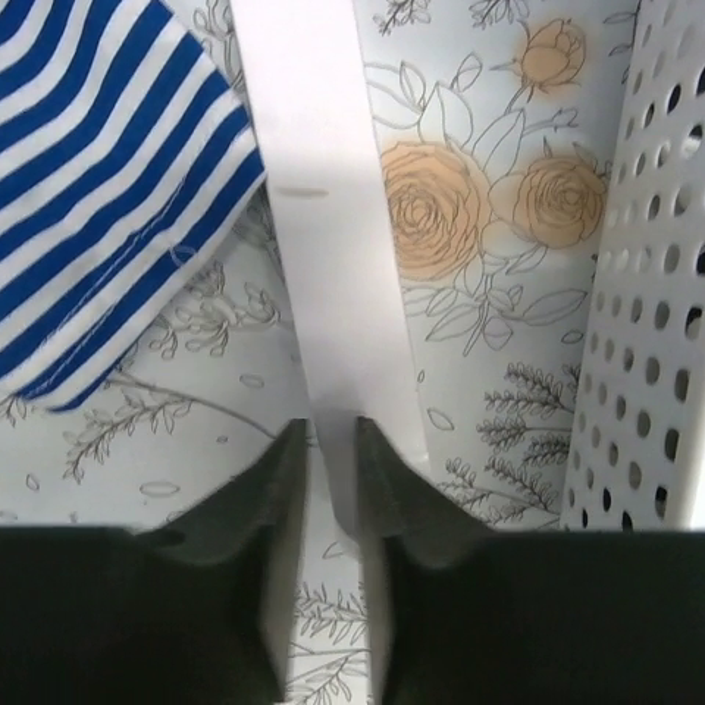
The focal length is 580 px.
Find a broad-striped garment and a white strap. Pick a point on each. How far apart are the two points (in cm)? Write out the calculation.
Broad-striped garment: pixel (62, 157), depth ~ 13.4 cm
White strap: pixel (300, 50), depth ~ 14.2 cm
Offset across the image ~ 6.2 cm
Depth offset = 14.2 - 13.4 = 0.8 cm
Straight-line distance = sqrt(offset across the image**2 + depth offset**2) = sqrt(6.2**2 + 0.8**2) = 6.3 cm
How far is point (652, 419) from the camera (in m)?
0.117
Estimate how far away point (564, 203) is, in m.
0.167
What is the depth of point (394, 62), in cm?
15.6
